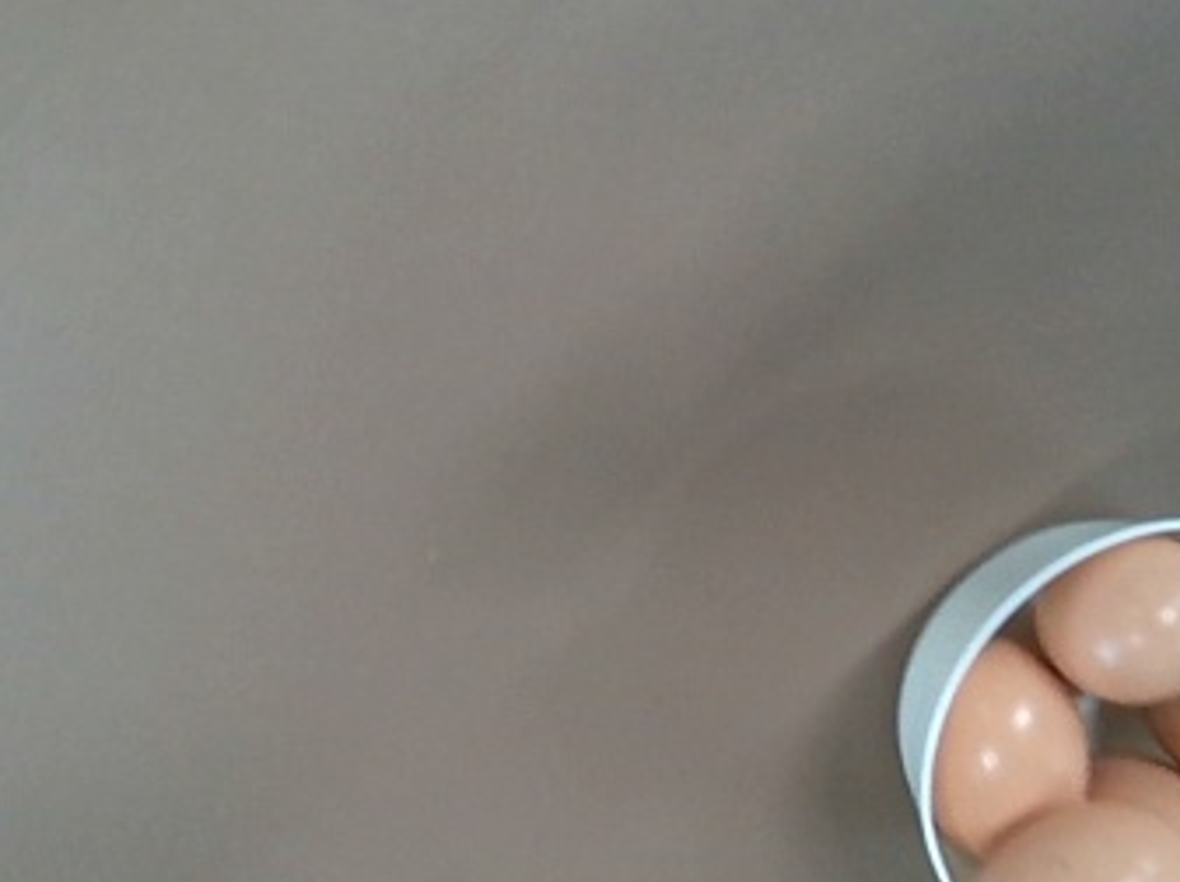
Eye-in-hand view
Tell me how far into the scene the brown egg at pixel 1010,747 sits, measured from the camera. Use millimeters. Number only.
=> 321
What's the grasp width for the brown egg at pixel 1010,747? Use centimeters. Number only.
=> 3.6
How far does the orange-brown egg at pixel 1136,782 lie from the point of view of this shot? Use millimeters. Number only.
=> 337
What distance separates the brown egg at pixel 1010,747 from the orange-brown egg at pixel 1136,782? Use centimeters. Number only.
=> 4.3
